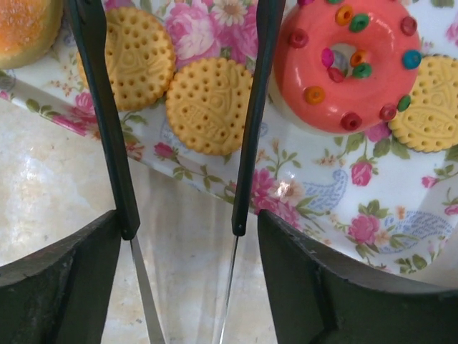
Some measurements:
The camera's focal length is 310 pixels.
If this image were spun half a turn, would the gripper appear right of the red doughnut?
yes
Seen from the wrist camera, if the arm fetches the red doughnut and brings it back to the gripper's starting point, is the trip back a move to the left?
yes
